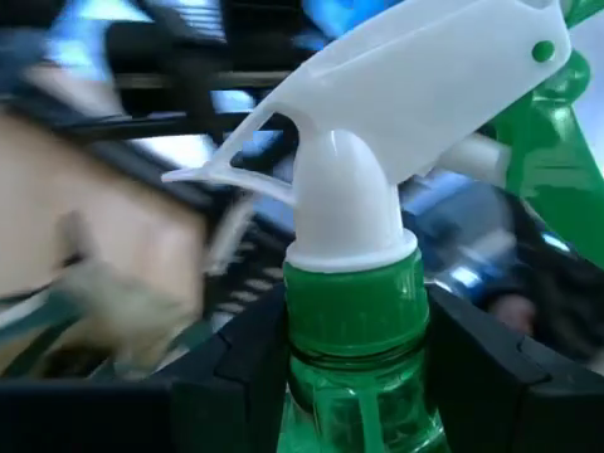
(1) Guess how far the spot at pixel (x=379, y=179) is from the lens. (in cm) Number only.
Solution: 8.3
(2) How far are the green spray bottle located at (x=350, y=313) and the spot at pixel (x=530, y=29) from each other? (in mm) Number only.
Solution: 66
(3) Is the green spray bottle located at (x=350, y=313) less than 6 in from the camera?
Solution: Yes
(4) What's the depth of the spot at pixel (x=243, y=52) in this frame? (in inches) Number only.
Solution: 9.6
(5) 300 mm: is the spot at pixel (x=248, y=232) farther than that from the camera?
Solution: Yes
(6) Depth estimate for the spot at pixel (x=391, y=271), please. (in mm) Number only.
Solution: 84
